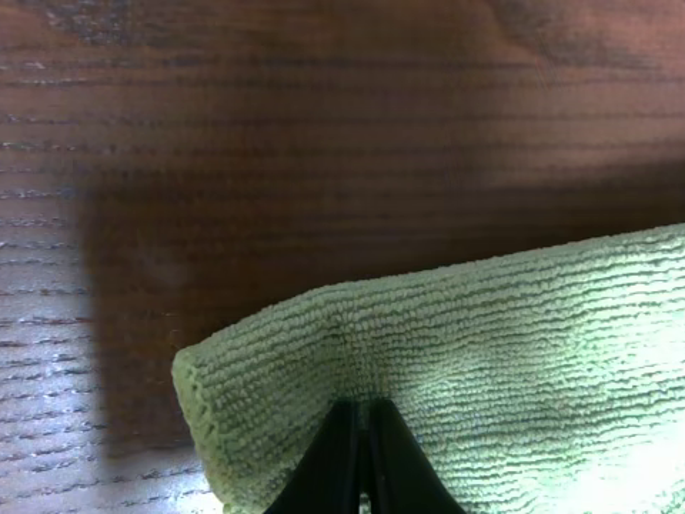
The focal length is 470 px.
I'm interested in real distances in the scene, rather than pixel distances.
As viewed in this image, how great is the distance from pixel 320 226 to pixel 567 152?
0.193ft

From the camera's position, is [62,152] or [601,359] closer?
[62,152]

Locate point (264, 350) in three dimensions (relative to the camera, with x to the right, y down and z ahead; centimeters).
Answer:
(-1.4, 1.7, 8.5)

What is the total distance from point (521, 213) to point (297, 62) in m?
0.058

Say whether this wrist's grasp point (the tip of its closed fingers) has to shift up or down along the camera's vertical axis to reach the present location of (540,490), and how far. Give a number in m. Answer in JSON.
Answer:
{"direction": "down", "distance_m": 0.019}

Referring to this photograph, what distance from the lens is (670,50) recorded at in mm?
105

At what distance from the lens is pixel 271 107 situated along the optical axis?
86 mm

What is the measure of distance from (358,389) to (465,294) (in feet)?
0.092

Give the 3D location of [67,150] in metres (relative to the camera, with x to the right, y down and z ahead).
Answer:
(-0.046, -0.018, 0.079)

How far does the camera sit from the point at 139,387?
8.9 centimetres

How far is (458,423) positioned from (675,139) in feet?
0.284

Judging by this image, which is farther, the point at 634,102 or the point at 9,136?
the point at 634,102

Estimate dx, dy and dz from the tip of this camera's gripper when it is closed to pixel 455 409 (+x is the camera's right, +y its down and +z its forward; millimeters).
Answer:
(22, -2, 0)

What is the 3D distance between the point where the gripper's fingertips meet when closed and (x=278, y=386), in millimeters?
19

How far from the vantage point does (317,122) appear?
0.289 ft

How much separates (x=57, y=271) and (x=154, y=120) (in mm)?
31

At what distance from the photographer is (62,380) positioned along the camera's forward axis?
8.5 cm

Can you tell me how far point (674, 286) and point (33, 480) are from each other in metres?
0.135

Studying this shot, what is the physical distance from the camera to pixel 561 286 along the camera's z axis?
0.306ft

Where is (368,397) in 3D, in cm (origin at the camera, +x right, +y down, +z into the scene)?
(0.5, 2.8, 9.2)

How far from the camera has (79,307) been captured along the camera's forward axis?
0.084 m

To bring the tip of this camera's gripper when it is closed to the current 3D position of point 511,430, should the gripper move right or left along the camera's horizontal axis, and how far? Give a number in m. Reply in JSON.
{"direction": "right", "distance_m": 0.034}

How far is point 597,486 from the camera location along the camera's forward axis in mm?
106

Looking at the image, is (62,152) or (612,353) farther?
(612,353)

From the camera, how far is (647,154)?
108mm
